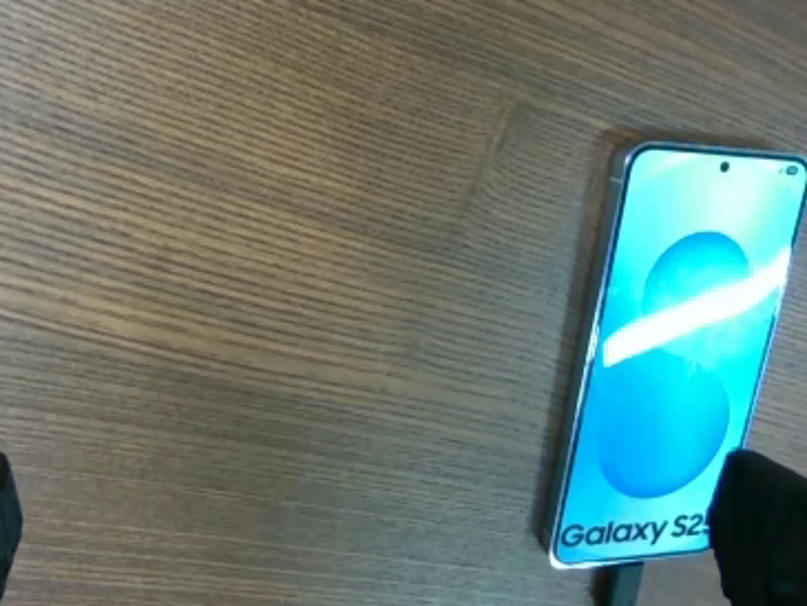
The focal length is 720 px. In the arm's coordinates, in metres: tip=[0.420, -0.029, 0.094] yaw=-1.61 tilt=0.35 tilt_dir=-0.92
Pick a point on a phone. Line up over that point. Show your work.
Phone: pixel (710, 200)
Spot straight below the gripper: (260, 270)
Gap right in the picture ≈ 0.139 m
Gap up in the picture ≈ 0.015 m
Picture right, in the arm's axes = (cos(yaw), sin(yaw)) = (cos(-1.61), sin(-1.61)) = (-0.039, -0.999)
Picture up, in the arm's axes = (-sin(yaw), cos(yaw)) = (0.999, -0.039)
Move = gap right × picture right + gap up × picture up = 0.139 × (-0.039, -0.999) + 0.015 × (0.999, -0.039) = (0.010, -0.139) m
Goal = tip + move = (0.420, -0.029) + (0.010, -0.139) = (0.430, -0.168) m
Distance to move = √(0.010² + (-0.139)²) = 0.139 m
Lined up to begin with (within 0.02 m)? 0.139 ≥ 0.02, so no
